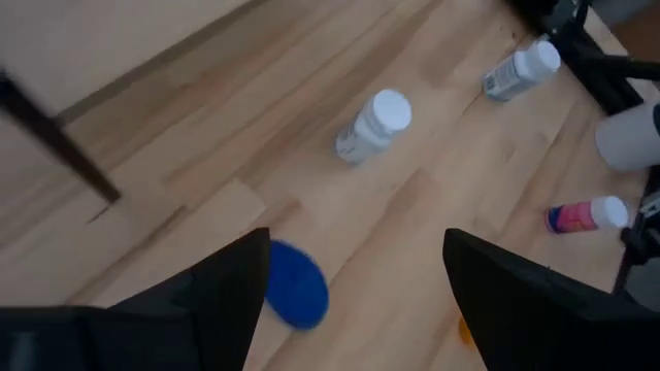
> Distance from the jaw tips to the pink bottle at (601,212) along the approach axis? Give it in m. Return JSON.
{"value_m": 0.261}
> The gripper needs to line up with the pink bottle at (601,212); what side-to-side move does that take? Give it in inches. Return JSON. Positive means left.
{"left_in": -12.0}
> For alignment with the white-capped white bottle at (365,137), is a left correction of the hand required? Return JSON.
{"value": false}
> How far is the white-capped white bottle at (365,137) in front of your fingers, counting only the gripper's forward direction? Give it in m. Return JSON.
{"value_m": 0.203}
